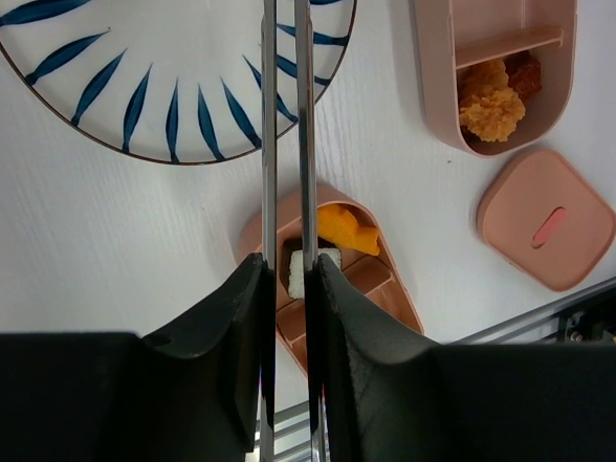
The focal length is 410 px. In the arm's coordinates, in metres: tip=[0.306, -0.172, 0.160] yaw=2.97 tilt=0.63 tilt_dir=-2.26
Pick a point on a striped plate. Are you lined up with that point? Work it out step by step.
Striped plate: at (141, 56)
Going straight down, the gripper lands at: (220, 173)
Gap right in the picture ≈ -0.043 m
Gap up in the picture ≈ 0.076 m
Picture right, in the arm's axes = (cos(yaw), sin(yaw)) = (cos(2.97), sin(2.97)) = (-0.985, 0.171)
Picture up, in the arm's axes = (-sin(yaw), cos(yaw)) = (-0.171, -0.985)
Move = gap right × picture right + gap up × picture up = -0.043 × (-0.985, 0.171) + 0.076 × (-0.171, -0.985) = (0.029, -0.082) m
Target = tip + move = (0.306, -0.172) + (0.029, -0.082) = (0.335, -0.254) m
Distance to move = √(0.029² + (-0.082)²) = 0.087 m
Lined up (within 0.02 m)? 0.087 ≥ 0.02, so no
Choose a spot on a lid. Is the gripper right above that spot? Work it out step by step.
Lid: at (543, 216)
Going straight down, the gripper lands at: (220, 173)
Gap right in the picture ≈ 0.305 m
Gap up in the picture ≈ -0.069 m
Picture right, in the arm's axes = (cos(yaw), sin(yaw)) = (cos(2.97), sin(2.97)) = (-0.985, 0.171)
Picture up, in the arm's axes = (-sin(yaw), cos(yaw)) = (-0.171, -0.985)
Move = gap right × picture right + gap up × picture up = 0.305 × (-0.985, 0.171) + (-0.069) × (-0.171, -0.985) = (-0.289, 0.120) m
Target = tip + move = (0.306, -0.172) + (-0.289, 0.120) = (0.017, -0.052) m
Distance to move = √((-0.289)² + 0.120²) = 0.313 m
Lined up (within 0.02 m)? 0.313 ≥ 0.02, so no
